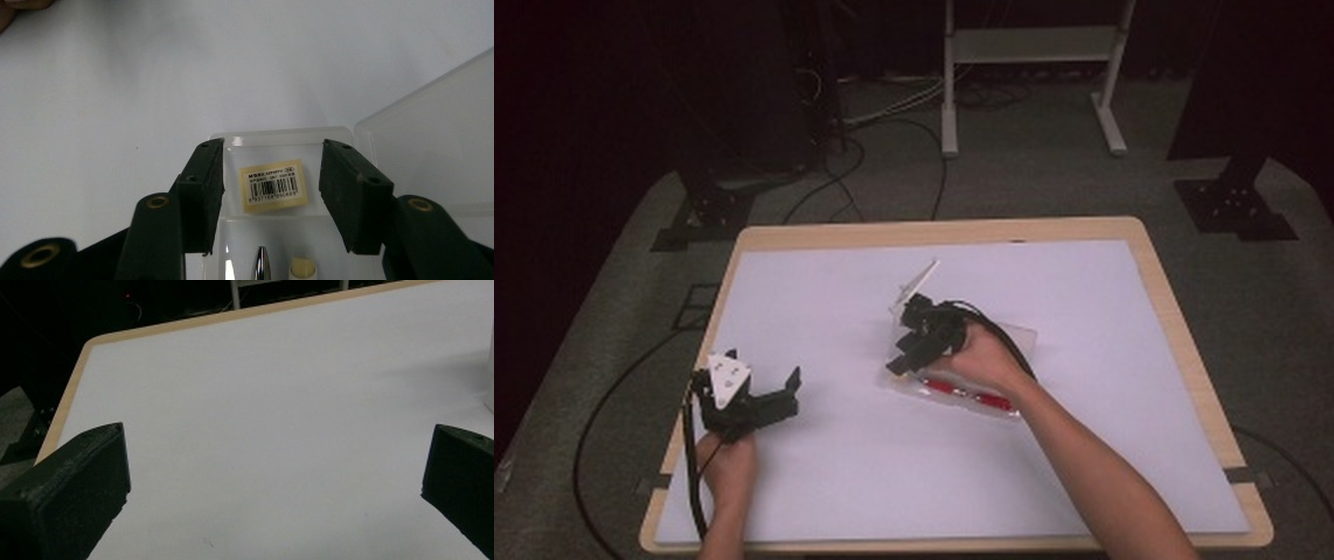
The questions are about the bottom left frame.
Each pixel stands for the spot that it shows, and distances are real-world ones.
**Question:** How much distance lies between the point at (422, 314) and the point at (64, 418), point to point? Tell me briefly.
**Answer:** Around 37.3 centimeters, point to point.

**Question:** Along the viewing direction, how far away is the point at (338, 432)? Answer in a sentence.
**Answer:** It's 20.6 centimeters away.

**Question:** Say the depth of the point at (186, 541). Answer in a sentence.
**Answer:** I'd say 15.9 centimeters.

**Question:** What distance separates the point at (249, 450) from the camera? Answer in a sentence.
**Answer:** I'd say 20.3 centimeters.

**Question:** Can you see whether the point at (422, 314) or the point at (102, 555) is farther from the camera? Answer in a sentence.
**Answer:** The point at (422, 314) is deeper.

**Question:** Estimate the distance from the camera to the point at (109, 530). Answer in a sentence.
**Answer:** Its depth is about 16.9 centimeters.

**Question:** I'd like the distance from the camera to the point at (64, 418). Tell me briefly.
**Answer:** Estimated at 25.9 centimeters.

